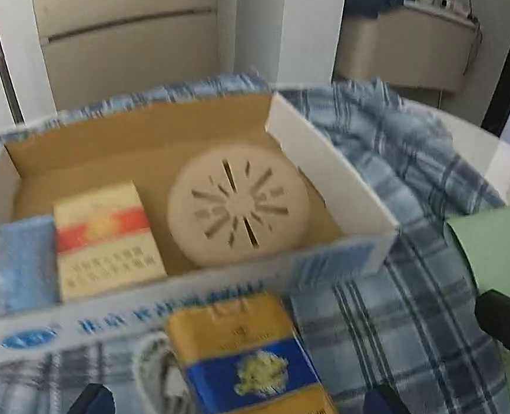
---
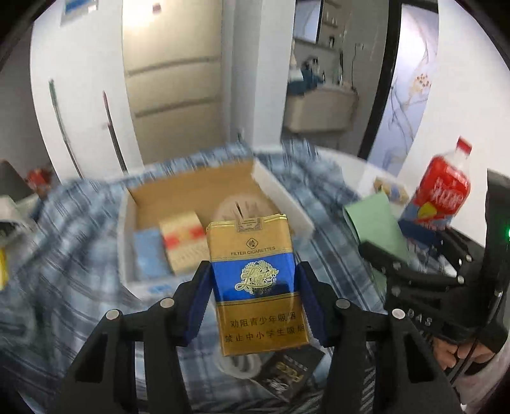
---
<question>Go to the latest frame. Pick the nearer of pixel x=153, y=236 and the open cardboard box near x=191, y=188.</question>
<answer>Pixel x=153, y=236 sits closer.</answer>
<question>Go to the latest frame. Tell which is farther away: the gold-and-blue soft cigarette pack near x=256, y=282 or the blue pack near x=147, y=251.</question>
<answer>It's the blue pack.</answer>
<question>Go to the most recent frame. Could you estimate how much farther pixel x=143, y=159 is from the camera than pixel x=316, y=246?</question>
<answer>Pixel x=143, y=159 is 28.2 in farther back.</answer>
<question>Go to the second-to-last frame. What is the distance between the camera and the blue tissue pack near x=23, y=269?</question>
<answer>It's about 6.4 in away.</answer>
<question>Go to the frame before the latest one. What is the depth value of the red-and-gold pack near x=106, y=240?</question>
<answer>That's 7.3 in.</answer>
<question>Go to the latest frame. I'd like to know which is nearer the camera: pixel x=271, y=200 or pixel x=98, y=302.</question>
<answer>Pixel x=98, y=302, I think.</answer>
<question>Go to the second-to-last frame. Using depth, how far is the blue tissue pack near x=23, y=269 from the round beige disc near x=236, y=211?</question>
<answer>Best guess: 4.8 in.</answer>
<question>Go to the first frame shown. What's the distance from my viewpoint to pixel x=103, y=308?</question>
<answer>Estimated at 5.7 in.</answer>
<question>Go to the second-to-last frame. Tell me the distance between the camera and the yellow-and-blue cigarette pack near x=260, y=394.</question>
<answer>Approximately 5.0 in.</answer>
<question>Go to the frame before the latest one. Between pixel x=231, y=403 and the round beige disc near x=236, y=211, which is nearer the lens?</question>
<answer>Going with pixel x=231, y=403.</answer>
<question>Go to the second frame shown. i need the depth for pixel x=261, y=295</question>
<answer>Approximately 4.2 in.</answer>
